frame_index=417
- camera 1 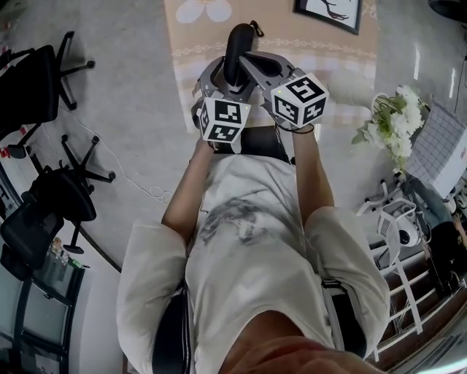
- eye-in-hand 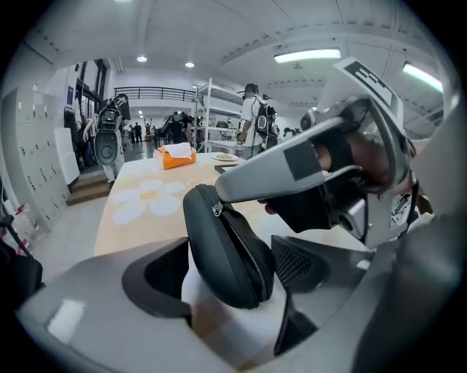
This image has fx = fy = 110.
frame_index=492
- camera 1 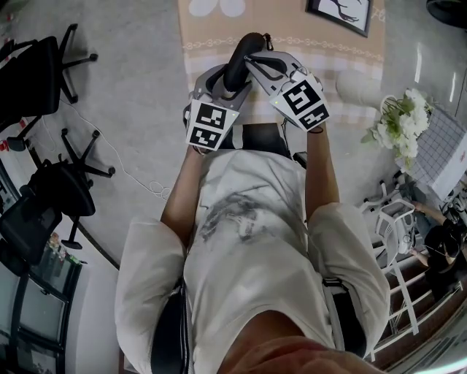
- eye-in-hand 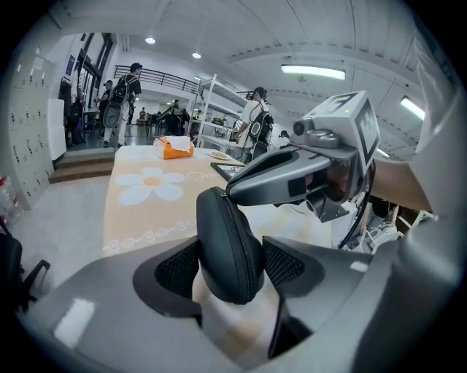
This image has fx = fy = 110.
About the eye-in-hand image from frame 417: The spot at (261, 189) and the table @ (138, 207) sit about 23.9 centimeters from each other.
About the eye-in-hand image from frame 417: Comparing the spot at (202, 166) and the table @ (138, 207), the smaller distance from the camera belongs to the table @ (138, 207).
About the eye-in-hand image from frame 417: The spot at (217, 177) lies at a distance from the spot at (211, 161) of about 19.4 centimeters.
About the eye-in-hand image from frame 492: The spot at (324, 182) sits 10.0 centimeters from the camera.
